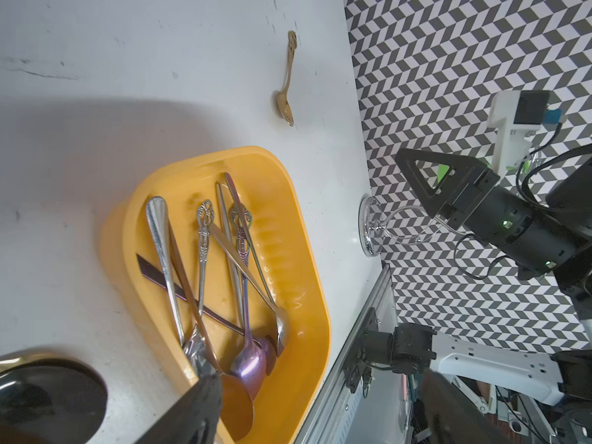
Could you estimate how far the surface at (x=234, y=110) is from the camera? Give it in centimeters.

30.7 cm

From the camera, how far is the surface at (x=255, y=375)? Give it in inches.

10.1 in

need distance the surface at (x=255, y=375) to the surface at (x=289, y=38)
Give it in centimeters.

46.7 cm

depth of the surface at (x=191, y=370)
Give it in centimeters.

15.8 cm

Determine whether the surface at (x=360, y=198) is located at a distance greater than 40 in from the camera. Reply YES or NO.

NO

